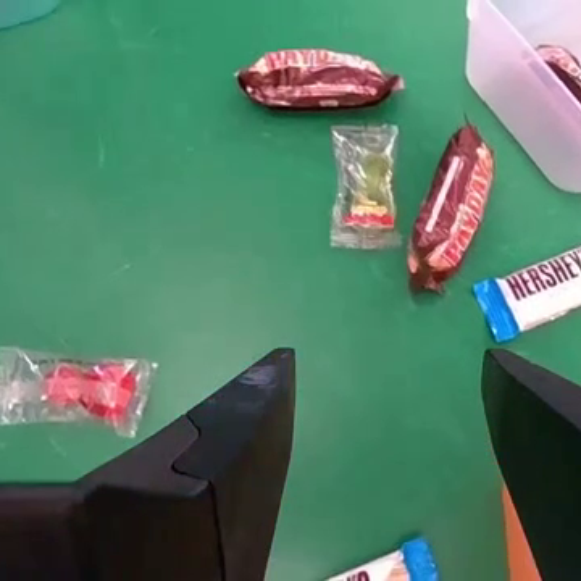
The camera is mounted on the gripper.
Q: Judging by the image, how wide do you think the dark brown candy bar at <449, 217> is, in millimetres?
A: About 31 mm.
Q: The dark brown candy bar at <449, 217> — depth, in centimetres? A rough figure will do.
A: About 26 cm.
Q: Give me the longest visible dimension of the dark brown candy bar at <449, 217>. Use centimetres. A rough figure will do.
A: About 9 cm.
